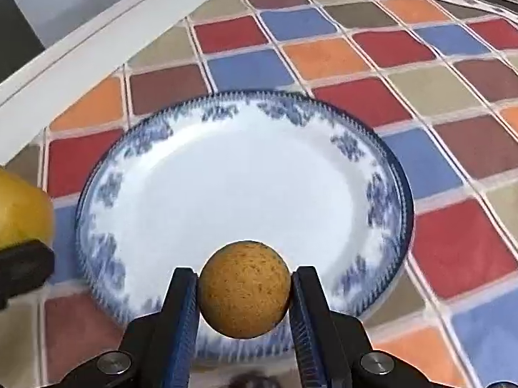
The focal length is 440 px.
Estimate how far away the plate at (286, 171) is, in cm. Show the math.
Real span: about 21.8 cm
Edge pixels: (77, 210), (412, 199)
Span in pixels = sqrt((412 - 77)^2 + (210 - 199)^2) = 335 px
Depth = focal length * real span / span in pixels = 440 * 21.8 / 335 = 28.6 cm
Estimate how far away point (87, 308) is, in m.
0.243
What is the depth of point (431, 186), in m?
0.290
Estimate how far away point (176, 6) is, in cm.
51.0
